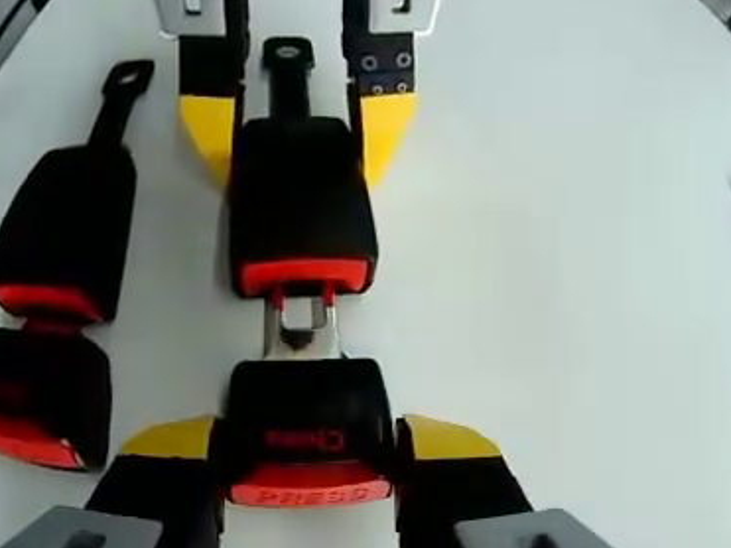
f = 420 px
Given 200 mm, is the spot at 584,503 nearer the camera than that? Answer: Yes
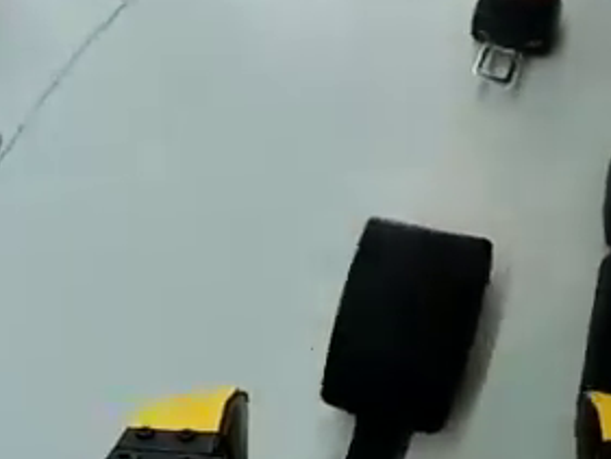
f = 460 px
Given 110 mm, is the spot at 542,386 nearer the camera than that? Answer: No
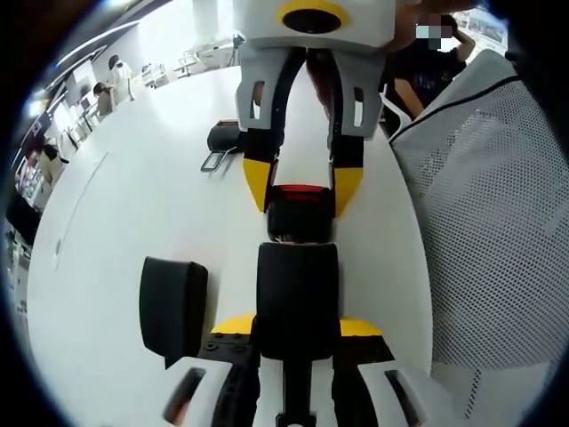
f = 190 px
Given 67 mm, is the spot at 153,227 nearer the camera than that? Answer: No
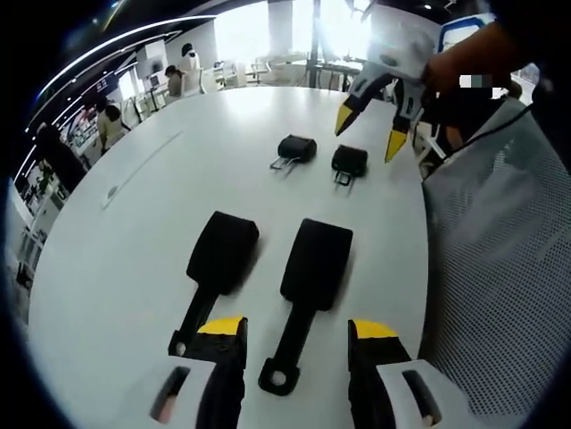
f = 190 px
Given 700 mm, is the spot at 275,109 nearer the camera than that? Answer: Yes
